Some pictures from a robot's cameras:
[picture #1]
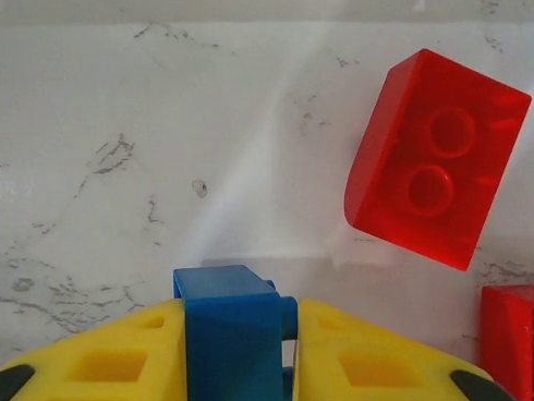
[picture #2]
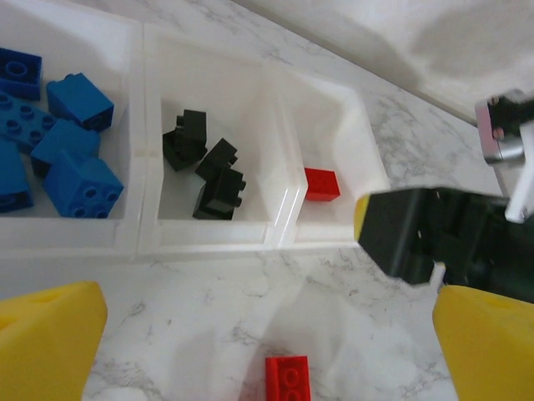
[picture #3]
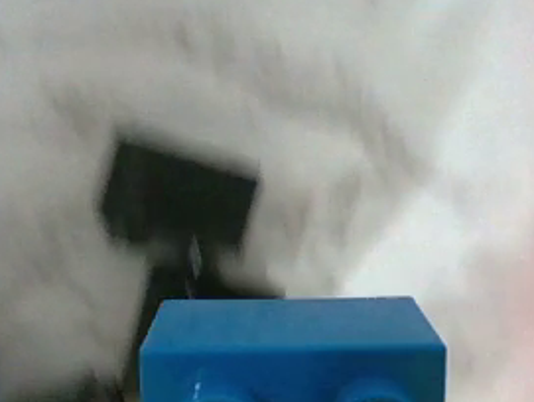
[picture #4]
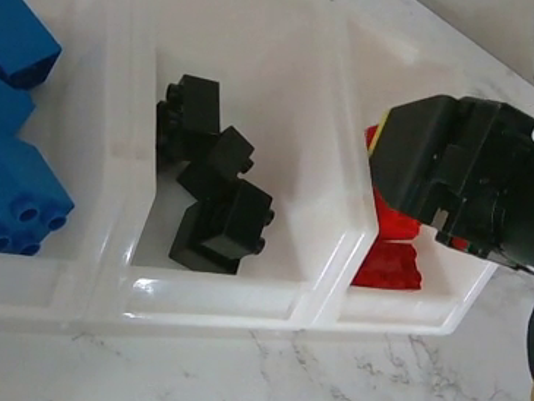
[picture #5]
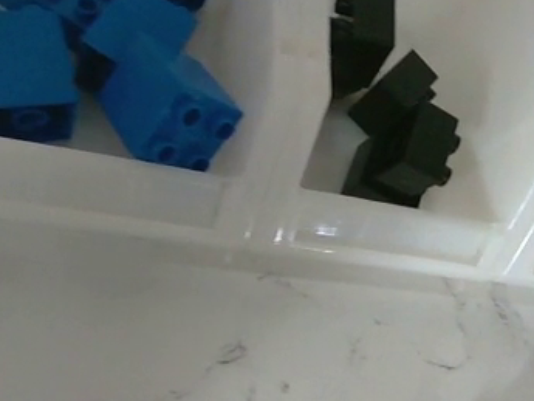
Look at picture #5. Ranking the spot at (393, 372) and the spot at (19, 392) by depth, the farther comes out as the spot at (393, 372).
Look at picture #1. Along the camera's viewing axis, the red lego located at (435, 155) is 11 cm out.
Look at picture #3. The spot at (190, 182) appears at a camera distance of 16 cm.
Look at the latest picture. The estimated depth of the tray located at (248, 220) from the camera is 23 cm.
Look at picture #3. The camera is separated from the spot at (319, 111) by 20 cm.
